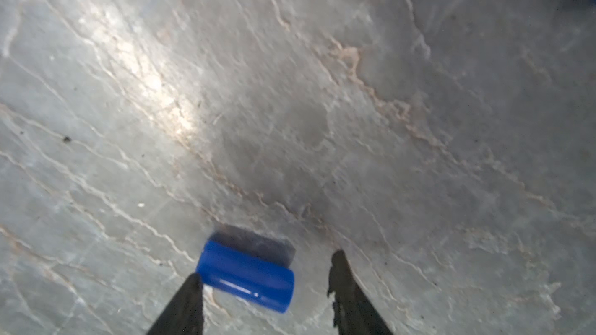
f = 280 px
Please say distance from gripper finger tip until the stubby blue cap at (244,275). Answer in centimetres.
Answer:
0.8 cm.
